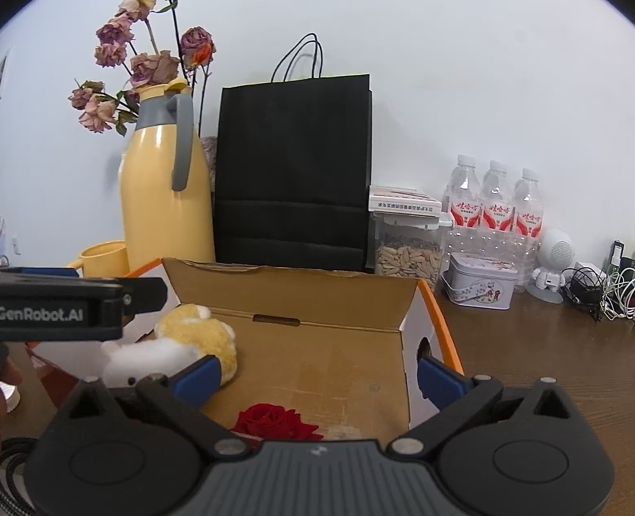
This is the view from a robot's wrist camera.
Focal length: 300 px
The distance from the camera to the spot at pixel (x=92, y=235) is 736 mm.
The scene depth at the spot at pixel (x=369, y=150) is 409 mm.
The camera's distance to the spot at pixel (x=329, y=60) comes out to 478 mm.
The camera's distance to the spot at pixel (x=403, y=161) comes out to 506 mm.
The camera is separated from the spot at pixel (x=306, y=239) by 466 mm.
